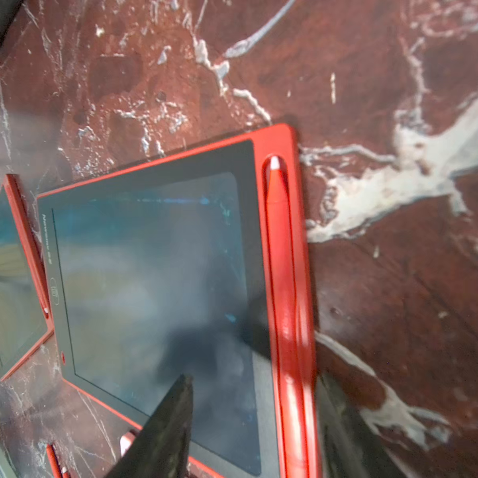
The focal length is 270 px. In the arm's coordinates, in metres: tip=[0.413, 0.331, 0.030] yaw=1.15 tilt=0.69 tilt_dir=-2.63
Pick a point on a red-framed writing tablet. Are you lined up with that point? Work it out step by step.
Red-framed writing tablet: at (150, 289)
Going straight down, the gripper lands at: (269, 373)
Error right in the image ~ -0.073 m
Error up in the image ~ 0.020 m
Image right, in the arm's axes = (cos(yaw), sin(yaw)) = (cos(1.15), sin(1.15)) = (0.408, 0.913)
Image up, in the arm's axes = (-sin(yaw), cos(yaw)) = (-0.913, 0.408)
Move = error right * image right + error up * image up = -0.073 * (0.408, 0.913) + 0.020 * (-0.913, 0.408) = (-0.048, -0.058) m
New position = tip + move = (0.413, 0.331) + (-0.048, -0.058) = (0.365, 0.273) m
Length of the move = sqrt((-0.048)**2 + (-0.058)**2) = 0.075 m
Lined up (within 0.02 m)? 0.075 >= 0.02, so no
